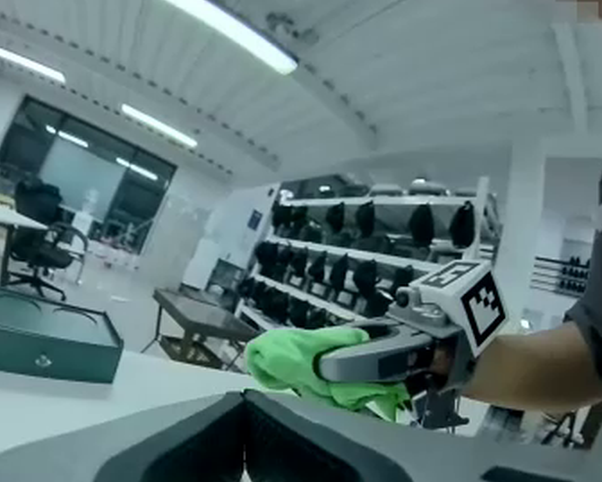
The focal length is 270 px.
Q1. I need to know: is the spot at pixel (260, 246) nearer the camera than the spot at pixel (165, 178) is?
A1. yes

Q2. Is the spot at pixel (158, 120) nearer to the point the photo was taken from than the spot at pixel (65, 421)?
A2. no

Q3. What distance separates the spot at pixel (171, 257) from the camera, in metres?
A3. about 4.34 metres

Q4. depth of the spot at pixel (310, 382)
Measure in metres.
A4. about 0.21 metres

